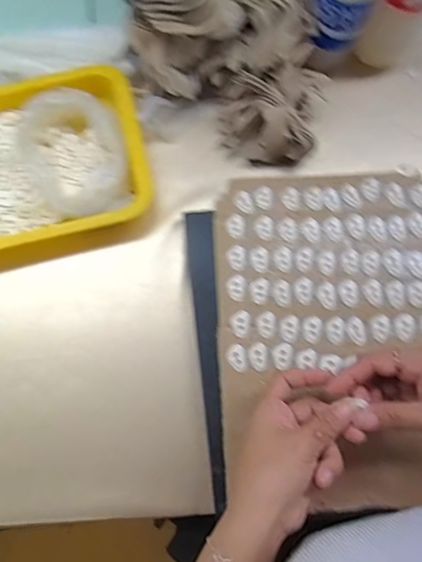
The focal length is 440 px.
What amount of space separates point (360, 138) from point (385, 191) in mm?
80

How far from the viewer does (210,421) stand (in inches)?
17.38

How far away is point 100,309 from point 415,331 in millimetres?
314

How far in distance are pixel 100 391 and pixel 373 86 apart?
472 mm

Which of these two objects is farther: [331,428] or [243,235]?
[243,235]

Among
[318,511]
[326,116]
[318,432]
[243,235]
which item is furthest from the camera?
[326,116]

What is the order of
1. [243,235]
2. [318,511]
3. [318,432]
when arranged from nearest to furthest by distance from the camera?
[318,432]
[318,511]
[243,235]

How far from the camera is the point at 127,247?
0.48 meters

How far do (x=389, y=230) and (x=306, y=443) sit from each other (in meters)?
0.25

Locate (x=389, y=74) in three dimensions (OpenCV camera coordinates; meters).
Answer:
(0.212, -0.253, 0.567)

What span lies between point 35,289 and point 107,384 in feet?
0.42

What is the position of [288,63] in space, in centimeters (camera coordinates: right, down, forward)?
(8.1, -23.6, 48.7)

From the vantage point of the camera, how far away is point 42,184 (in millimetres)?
473

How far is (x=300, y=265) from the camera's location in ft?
1.54

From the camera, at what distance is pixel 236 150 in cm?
52.4

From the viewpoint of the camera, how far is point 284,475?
337 millimetres

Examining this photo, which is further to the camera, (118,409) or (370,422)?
(118,409)

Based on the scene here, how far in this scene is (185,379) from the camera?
0.46 metres

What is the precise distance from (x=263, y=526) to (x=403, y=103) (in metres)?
0.48

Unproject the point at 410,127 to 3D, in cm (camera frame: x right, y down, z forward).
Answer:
(22.8, -18.0, 54.9)

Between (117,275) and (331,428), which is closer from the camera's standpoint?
(331,428)

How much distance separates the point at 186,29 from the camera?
0.44 meters

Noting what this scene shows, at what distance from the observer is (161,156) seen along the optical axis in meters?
0.50
